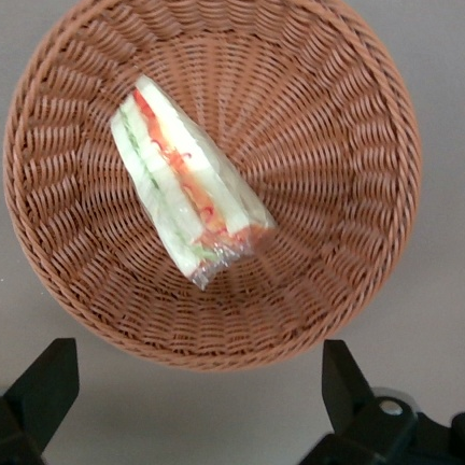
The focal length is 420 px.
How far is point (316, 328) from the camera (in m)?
0.314
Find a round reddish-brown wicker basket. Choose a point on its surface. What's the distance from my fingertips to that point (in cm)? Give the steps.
Where the fingertips would meet: at (203, 346), depth ≈ 16.3 cm
Round reddish-brown wicker basket: at (80, 68), depth ≈ 29.2 cm
Ahead = object depth - fingertip depth = 29.2 - 16.3 = 12.9 cm
Right of the fingertips ≈ -9.6 cm
Down from the fingertips ≈ -15.4 cm
Straight-line distance = sqrt(ahead^2 + right^2 + down^2) = sqrt(12.9^2 + (-9.6)^2 + (-15.4)^2) = 22.3 cm
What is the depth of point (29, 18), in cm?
31.6
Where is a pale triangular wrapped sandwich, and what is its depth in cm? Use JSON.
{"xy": [185, 189], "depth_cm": 23.9}
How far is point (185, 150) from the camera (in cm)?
25.2
